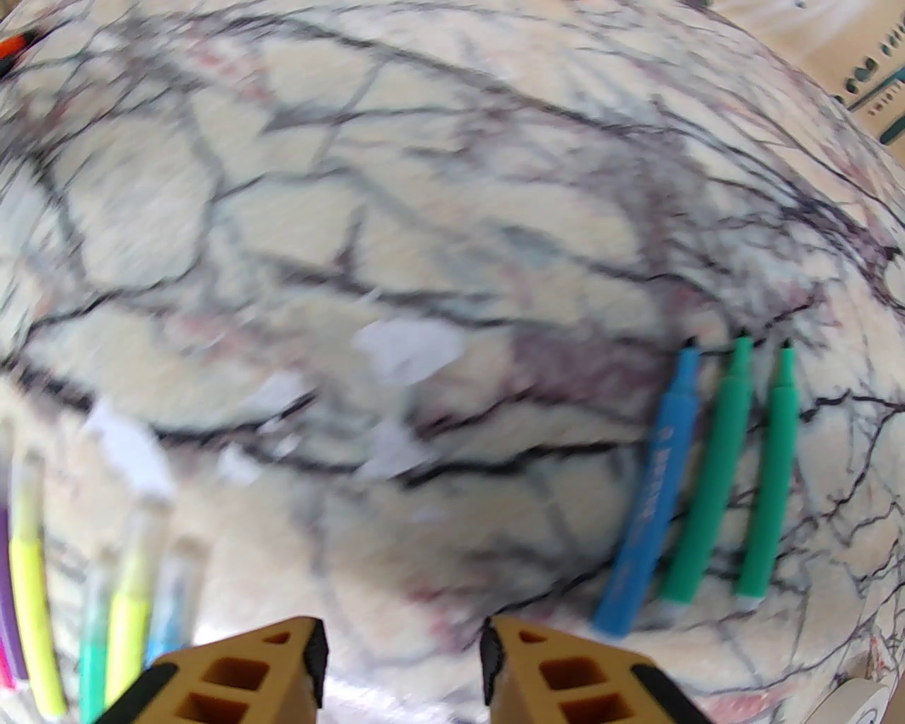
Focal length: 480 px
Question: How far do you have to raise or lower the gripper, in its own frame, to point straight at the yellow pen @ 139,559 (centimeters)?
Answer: down: 4.6 cm

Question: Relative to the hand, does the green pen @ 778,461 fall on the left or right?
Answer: right

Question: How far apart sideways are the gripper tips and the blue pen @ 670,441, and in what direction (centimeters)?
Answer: right: 9.2 cm

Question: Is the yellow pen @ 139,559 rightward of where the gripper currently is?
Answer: no

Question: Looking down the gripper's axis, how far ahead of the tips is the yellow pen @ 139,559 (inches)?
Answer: ~1.5 in

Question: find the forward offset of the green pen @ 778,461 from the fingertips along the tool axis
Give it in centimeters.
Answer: ~5.7 cm

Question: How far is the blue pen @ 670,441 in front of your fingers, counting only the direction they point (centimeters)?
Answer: ~6.3 cm

